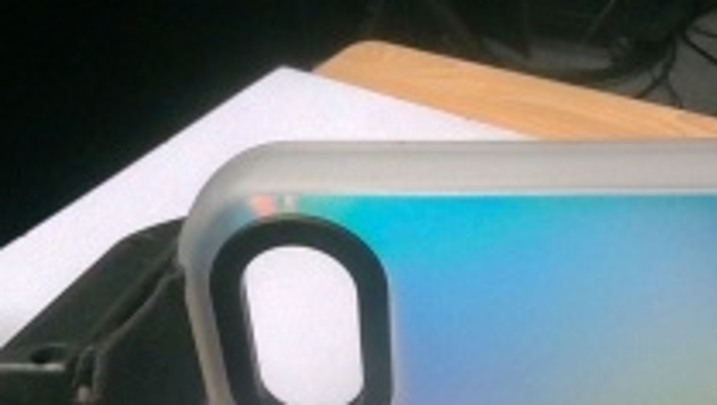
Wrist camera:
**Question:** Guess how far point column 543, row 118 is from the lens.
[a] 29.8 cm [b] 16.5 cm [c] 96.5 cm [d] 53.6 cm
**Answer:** [d]

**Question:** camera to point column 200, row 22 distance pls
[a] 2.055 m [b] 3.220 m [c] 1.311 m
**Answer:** [c]

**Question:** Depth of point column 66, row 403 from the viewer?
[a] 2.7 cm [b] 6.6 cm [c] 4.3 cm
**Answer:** [b]

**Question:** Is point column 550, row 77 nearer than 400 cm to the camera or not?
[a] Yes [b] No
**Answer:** [a]

